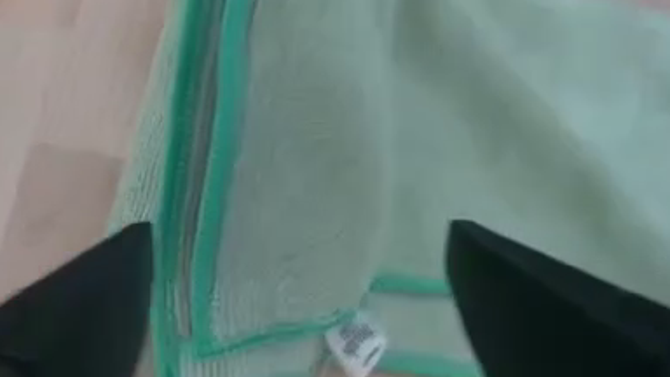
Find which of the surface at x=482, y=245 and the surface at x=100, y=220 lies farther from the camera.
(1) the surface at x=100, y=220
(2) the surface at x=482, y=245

1

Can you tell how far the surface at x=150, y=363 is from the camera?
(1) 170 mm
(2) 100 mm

1

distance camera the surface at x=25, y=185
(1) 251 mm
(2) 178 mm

2

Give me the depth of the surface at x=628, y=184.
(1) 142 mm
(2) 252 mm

2

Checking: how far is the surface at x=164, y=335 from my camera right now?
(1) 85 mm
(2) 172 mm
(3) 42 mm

2

